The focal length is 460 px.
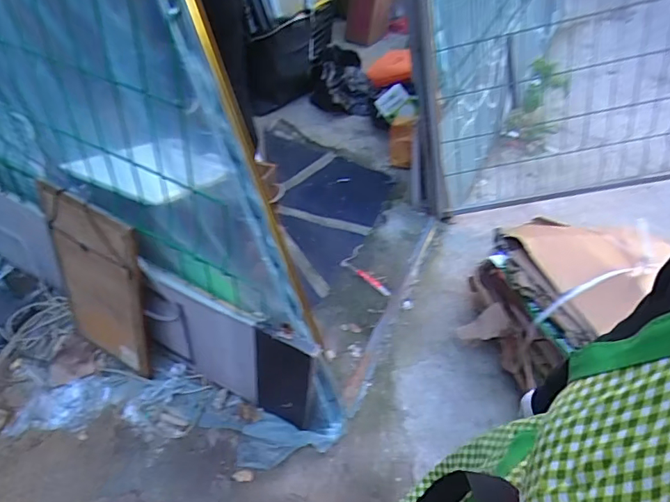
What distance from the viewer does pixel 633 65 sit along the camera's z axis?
1.69 m

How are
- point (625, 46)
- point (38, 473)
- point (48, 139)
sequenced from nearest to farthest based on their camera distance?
1. point (48, 139)
2. point (38, 473)
3. point (625, 46)

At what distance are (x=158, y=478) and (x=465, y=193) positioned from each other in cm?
166.1

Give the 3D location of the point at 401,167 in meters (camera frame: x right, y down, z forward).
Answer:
(0.338, -0.427, 2.407)

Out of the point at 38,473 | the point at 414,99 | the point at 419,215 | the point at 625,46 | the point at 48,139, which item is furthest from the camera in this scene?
the point at 414,99

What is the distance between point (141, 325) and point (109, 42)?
79.2cm

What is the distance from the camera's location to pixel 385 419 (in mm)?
1428

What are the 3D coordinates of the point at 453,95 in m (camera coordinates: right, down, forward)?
(0.476, -0.627, 1.906)

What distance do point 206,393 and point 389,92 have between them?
182.5 cm

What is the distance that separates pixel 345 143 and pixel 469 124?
70.6cm

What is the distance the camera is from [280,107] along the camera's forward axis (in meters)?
2.75

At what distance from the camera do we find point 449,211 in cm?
211.1

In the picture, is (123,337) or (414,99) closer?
(123,337)

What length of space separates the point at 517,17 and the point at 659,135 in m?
0.95

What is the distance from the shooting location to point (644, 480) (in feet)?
0.63

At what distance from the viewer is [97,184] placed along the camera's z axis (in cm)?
106.2

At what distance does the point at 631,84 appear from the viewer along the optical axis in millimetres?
1736

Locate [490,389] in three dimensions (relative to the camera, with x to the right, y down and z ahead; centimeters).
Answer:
(49.5, 44.4, 152.0)

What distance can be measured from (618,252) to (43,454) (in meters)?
1.75

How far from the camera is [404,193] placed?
2.30 meters

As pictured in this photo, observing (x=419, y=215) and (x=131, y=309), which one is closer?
(x=131, y=309)

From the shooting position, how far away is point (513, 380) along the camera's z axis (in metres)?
1.48

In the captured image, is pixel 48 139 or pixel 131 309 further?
pixel 131 309
